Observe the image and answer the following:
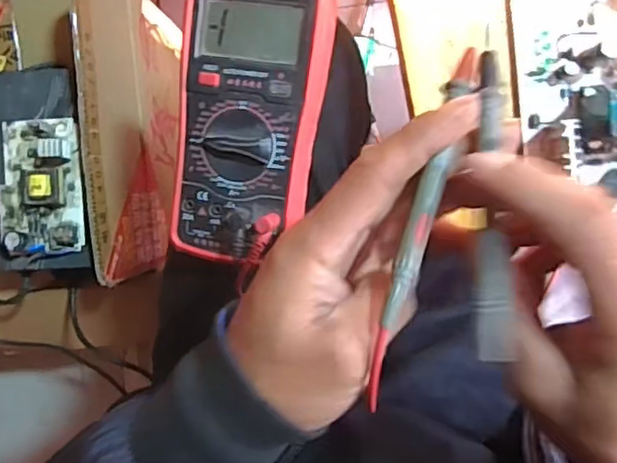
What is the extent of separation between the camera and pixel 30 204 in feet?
1.715

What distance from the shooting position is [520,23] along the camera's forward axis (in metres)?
0.355

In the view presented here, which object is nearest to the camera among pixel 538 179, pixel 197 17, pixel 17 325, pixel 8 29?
pixel 538 179

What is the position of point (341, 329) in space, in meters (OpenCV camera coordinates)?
(0.013, 0.039, 0.240)

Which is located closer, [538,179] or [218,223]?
[538,179]

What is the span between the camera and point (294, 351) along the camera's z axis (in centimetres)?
24.2

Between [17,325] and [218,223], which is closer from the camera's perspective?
[218,223]

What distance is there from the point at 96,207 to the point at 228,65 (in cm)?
23.7

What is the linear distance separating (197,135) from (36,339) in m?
0.462

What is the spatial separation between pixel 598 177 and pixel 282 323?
0.726 ft

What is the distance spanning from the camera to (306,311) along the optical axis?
9.64 inches

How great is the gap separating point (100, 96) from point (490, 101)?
407mm

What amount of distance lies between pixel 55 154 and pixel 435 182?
0.399 metres

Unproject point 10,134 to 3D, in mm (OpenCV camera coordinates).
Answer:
(-278, -91, 549)

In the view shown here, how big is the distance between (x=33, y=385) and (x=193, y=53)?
2.672 ft

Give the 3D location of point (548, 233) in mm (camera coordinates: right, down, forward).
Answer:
(85, 1, 219)

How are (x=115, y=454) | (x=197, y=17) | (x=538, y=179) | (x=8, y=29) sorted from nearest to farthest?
1. (x=538, y=179)
2. (x=115, y=454)
3. (x=197, y=17)
4. (x=8, y=29)

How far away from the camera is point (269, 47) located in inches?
14.39

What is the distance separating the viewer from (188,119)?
0.381 metres

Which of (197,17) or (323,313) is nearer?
(323,313)

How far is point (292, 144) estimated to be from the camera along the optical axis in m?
0.370

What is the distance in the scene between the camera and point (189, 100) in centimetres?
38.0

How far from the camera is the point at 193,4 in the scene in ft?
1.201
